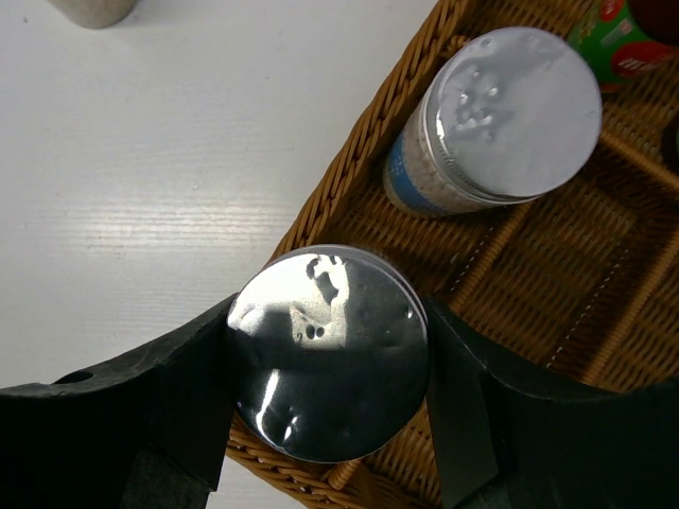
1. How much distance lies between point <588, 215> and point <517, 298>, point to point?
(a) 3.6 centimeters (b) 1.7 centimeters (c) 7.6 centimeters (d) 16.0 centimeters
(c)
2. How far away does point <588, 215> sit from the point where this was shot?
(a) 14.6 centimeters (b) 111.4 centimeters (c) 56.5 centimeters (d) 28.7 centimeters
(d)
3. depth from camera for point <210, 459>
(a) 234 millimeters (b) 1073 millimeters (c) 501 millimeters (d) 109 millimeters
(d)
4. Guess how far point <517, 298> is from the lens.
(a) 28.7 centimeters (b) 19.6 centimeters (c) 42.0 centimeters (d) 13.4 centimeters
(a)
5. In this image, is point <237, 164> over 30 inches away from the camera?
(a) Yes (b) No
(b)
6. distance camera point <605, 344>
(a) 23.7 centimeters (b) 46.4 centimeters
(a)
